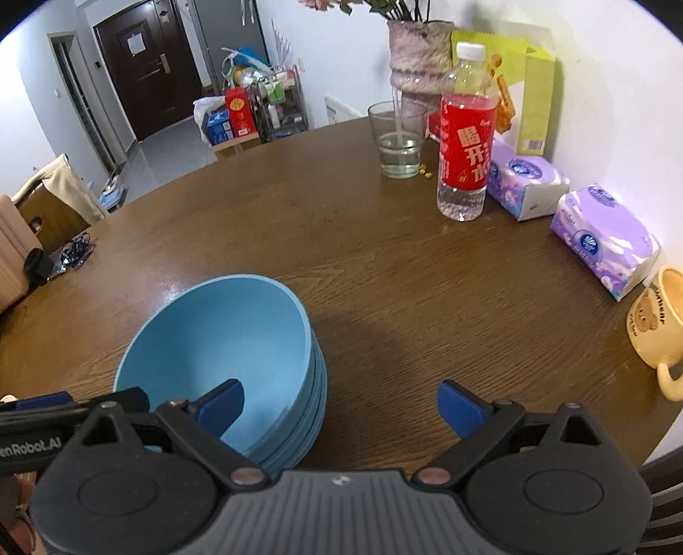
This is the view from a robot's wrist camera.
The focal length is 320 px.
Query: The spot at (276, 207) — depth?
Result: About 45.0 cm from the camera.
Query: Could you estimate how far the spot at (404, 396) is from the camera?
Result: Approximately 25.9 cm.
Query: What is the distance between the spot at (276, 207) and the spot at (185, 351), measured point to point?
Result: Somewhere around 28.5 cm.
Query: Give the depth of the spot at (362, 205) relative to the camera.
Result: Estimated at 42.2 cm.
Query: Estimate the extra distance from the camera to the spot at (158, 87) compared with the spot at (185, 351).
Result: That's about 286.5 cm.
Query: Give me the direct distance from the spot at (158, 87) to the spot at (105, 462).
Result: They're about 506.4 cm apart.
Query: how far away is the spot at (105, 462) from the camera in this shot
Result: Approximately 4.9 cm.
